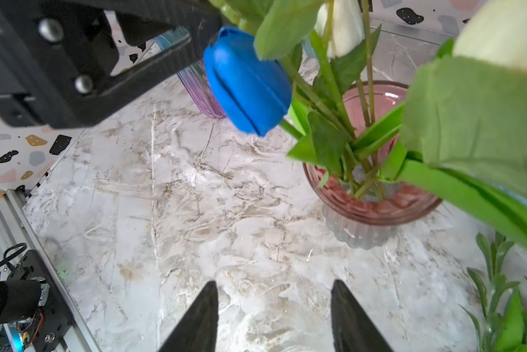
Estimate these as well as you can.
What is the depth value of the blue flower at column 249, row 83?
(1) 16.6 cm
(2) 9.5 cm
(2)
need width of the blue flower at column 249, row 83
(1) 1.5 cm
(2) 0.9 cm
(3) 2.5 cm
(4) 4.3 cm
(3)
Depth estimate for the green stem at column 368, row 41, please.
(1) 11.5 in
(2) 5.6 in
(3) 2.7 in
(2)
